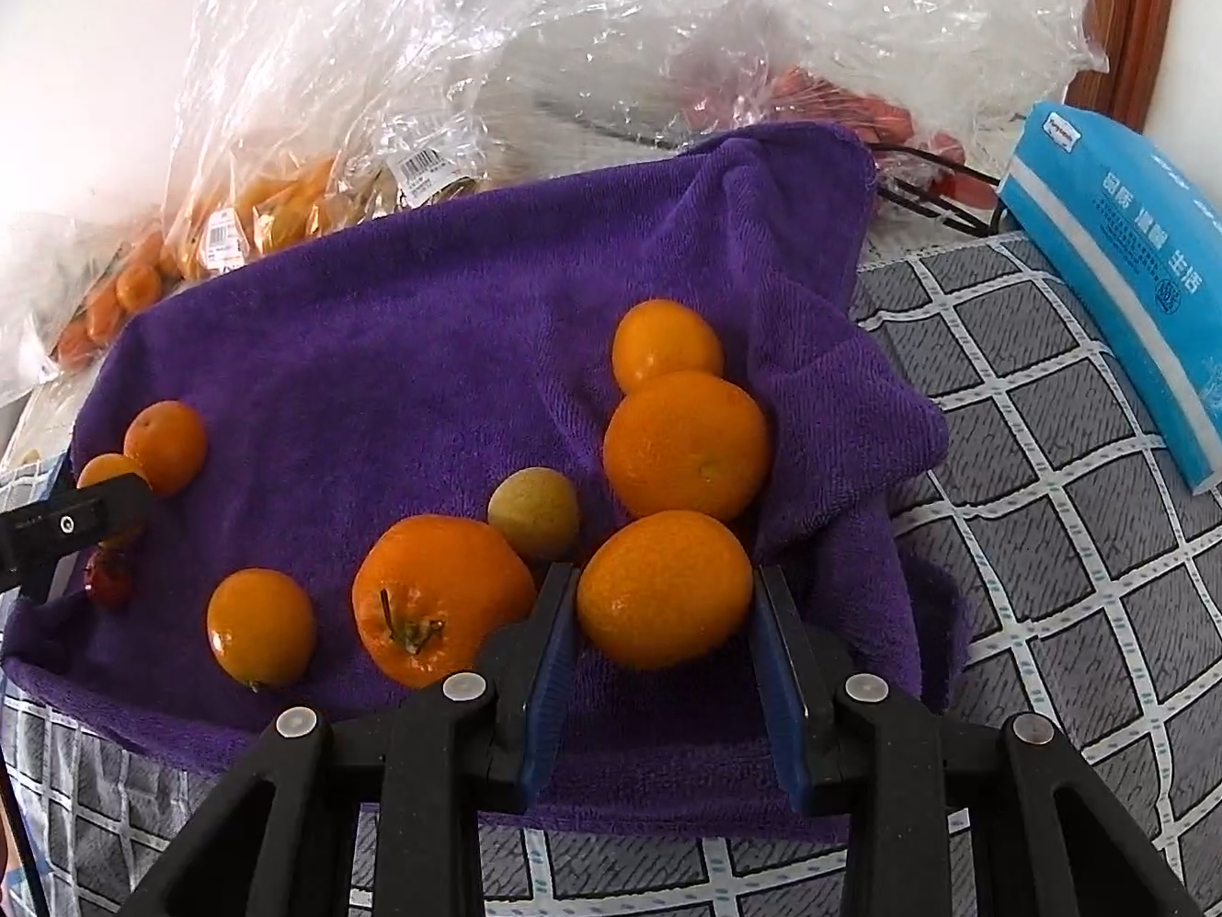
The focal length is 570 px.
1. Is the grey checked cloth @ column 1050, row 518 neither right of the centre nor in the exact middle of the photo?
no
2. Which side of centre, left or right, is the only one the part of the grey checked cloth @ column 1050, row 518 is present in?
right
